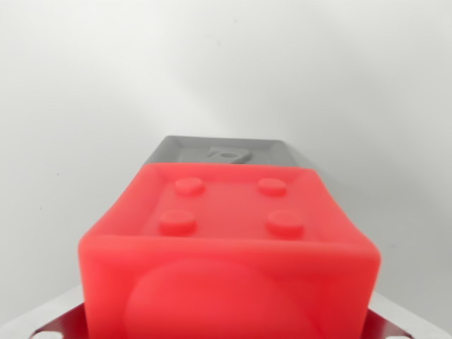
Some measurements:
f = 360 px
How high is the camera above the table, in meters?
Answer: 0.164 metres
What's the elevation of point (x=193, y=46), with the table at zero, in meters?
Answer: 0.000 metres
